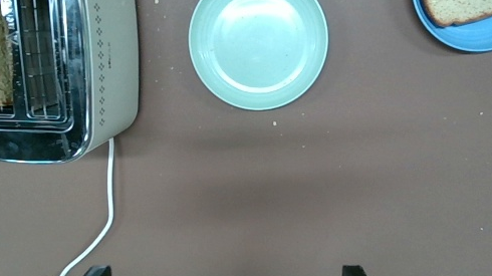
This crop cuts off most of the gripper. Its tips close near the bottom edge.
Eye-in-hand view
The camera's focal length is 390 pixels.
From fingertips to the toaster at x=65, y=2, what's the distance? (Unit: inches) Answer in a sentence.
The toaster at x=65, y=2 lies roughly 14.1 inches from the fingertips.

